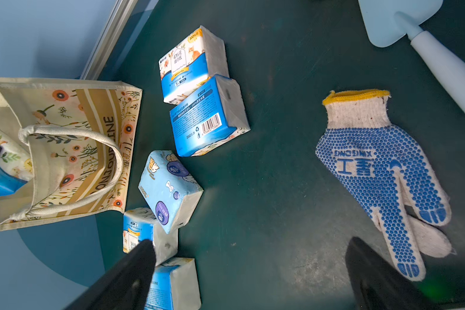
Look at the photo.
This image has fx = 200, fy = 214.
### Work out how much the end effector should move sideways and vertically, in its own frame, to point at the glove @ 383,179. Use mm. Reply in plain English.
The in-plane displacement from the gripper axis to the glove @ 383,179 amounts to 160 mm to the right and 56 mm down.

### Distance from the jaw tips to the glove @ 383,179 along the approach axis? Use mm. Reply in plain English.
For the fingertips to be even with the glove @ 383,179, the arm must advance 129 mm.

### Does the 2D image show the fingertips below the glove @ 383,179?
Yes.

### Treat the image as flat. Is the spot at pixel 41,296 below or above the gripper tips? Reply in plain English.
In the image, the spot at pixel 41,296 is below the gripper tips.

